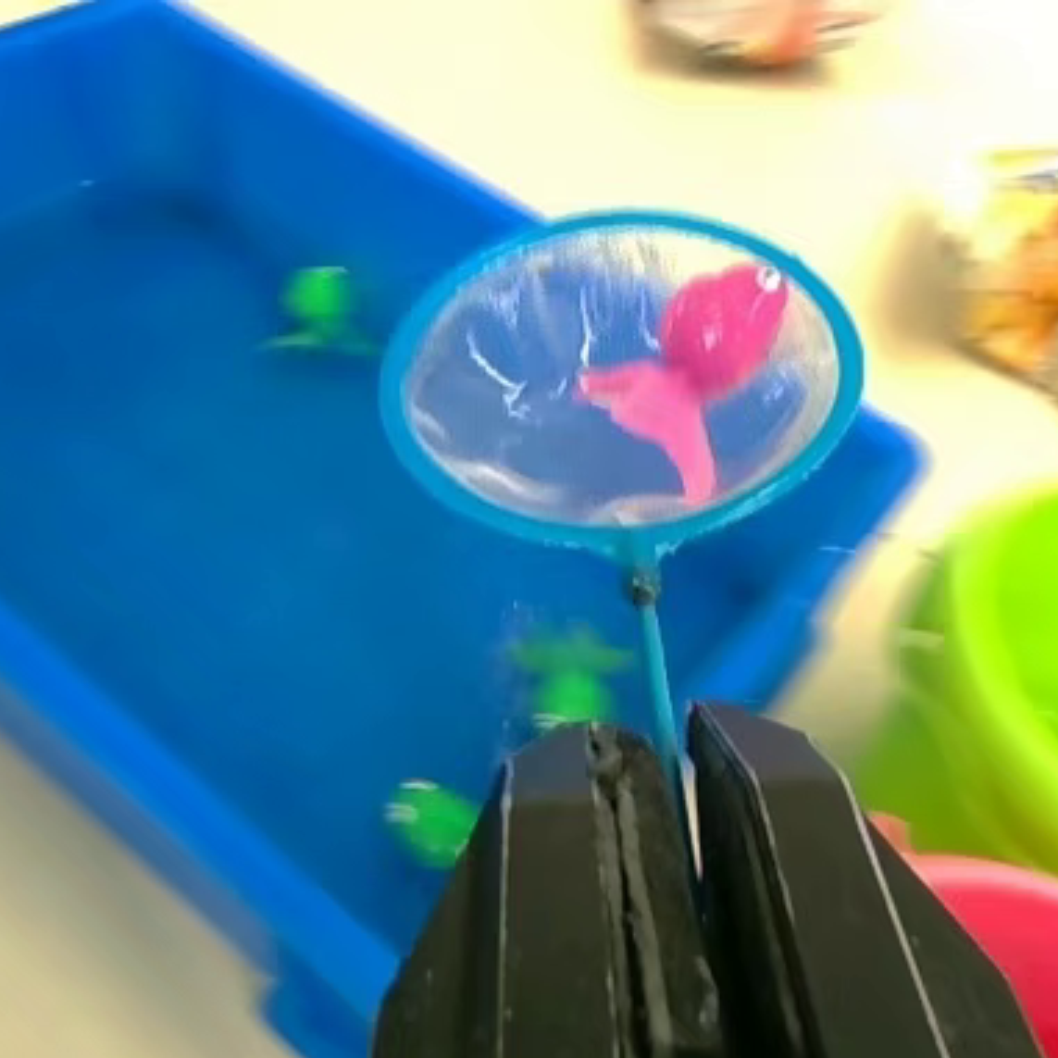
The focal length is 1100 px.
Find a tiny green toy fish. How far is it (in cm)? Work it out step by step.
Location: (431, 817)
Endpoints: (411, 855), (444, 788)
Apparent span = √((444 - 411)² + (855 - 788)²) = 75 px
Real span ≈ 1.8 cm
Distance from the camera = focal length × real span / apparent span = 1100 × 1.8 / 75 = 26.4 cm
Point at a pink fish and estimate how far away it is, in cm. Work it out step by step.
Location: (720, 320)
Endpoints: (642, 438), (787, 288)
Apparent span = √((787 - 642)² + (438 - 288)²) = 209 px
Real span ≈ 3.6 cm
Distance from the camera = focal length × real span / apparent span = 1100 × 3.6 / 209 = 18.9 cm
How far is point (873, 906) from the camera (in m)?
0.065
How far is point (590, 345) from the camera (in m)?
0.182
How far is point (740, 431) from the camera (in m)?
0.173
